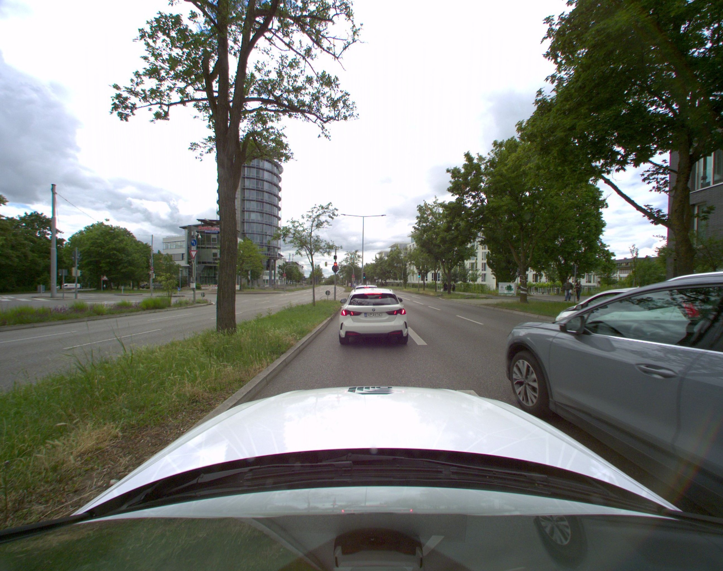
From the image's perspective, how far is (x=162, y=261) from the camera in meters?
49.8

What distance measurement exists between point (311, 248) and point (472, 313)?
9596 millimetres

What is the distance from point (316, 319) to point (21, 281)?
83.7m

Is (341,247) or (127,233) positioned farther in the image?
(127,233)

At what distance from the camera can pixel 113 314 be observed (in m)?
14.9

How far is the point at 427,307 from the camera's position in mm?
18346

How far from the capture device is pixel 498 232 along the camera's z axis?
2001cm

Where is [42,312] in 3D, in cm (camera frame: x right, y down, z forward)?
(-1414, 123, 1181)

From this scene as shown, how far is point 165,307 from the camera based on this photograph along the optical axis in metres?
18.5

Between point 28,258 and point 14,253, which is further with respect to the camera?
point 28,258

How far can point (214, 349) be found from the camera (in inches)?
198

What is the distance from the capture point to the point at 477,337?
768 centimetres

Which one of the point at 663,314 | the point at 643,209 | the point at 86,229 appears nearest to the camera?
the point at 663,314

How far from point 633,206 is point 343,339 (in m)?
10.7

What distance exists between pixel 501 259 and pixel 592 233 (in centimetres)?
884

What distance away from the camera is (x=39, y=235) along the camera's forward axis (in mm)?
58713

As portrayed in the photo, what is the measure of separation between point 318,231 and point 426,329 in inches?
388

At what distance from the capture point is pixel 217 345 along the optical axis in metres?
5.40

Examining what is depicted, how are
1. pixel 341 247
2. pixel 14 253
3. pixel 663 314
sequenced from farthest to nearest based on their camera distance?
1. pixel 14 253
2. pixel 341 247
3. pixel 663 314

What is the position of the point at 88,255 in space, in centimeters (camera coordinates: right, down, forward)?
(-4732, -479, 4598)

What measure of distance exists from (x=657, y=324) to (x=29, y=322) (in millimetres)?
18564

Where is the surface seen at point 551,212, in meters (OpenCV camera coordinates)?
(10.26, -3.93, 15.03)

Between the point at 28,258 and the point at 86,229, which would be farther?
the point at 86,229
